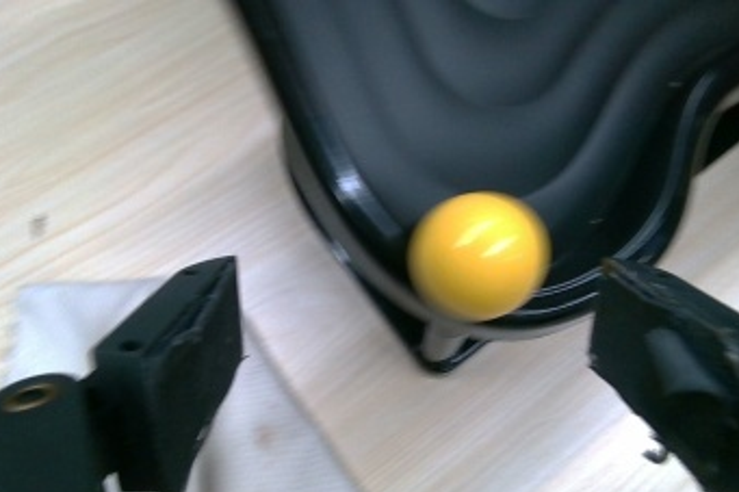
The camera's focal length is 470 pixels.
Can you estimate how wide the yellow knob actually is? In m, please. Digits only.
0.038
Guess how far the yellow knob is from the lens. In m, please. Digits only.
0.120
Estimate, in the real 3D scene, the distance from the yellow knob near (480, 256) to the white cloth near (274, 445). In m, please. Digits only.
0.161
